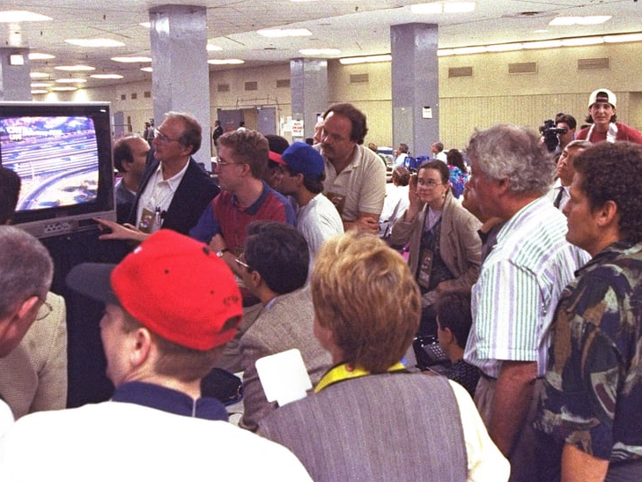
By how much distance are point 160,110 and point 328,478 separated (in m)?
10.4

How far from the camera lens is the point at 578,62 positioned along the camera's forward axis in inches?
703

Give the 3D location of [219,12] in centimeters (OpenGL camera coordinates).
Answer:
(-154, 348, -1167)

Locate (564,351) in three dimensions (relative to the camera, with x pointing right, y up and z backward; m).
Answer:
(0.59, -0.26, -1.86)

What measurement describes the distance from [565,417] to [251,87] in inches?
899

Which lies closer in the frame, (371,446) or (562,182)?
(371,446)

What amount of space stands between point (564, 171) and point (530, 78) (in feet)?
49.8

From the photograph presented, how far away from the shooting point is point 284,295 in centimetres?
235

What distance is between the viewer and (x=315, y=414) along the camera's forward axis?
1438 millimetres

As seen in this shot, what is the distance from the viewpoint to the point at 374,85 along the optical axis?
21.8 m

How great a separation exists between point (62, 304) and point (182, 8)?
954cm

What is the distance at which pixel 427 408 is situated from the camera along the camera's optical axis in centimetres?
148

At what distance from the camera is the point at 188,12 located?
11085 millimetres

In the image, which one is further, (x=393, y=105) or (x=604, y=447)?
(x=393, y=105)

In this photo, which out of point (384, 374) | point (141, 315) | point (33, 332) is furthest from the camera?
point (33, 332)

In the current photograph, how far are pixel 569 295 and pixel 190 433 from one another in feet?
3.66

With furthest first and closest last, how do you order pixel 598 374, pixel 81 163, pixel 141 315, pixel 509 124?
pixel 81 163 > pixel 509 124 > pixel 598 374 > pixel 141 315

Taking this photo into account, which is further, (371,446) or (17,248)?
(17,248)

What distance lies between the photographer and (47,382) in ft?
7.22

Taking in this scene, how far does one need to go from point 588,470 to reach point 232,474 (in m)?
1.08

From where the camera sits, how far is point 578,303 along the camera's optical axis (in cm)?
185

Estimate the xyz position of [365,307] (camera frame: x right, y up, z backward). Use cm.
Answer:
(9, -13, -154)

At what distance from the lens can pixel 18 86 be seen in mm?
16816
